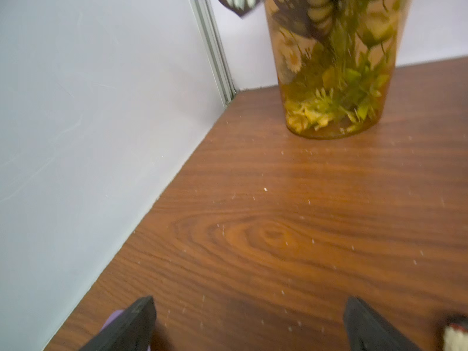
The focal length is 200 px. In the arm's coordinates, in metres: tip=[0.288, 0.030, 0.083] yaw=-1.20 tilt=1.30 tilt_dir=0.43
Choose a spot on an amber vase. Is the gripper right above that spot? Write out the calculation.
Amber vase: at (334, 73)
Spot straight below the gripper: (268, 341)
Error right in the picture ≈ 0.113 m
Error up in the picture ≈ 0.227 m
Picture right, in the arm's axes = (cos(yaw), sin(yaw)) = (cos(-1.20), sin(-1.20)) = (0.362, -0.932)
Picture up, in the arm's axes = (-sin(yaw), cos(yaw)) = (0.932, 0.362)
Move = error right × picture right + error up × picture up = 0.113 × (0.362, -0.932) + 0.227 × (0.932, 0.362) = (0.252, -0.023) m
Goal = tip + move = (0.288, 0.030) + (0.252, -0.023) = (0.540, 0.007) m
Length of the move = √(0.252² + (-0.023)²) = 0.253 m
Lined up (within 0.02 m)? 0.253 ≥ 0.02, so no
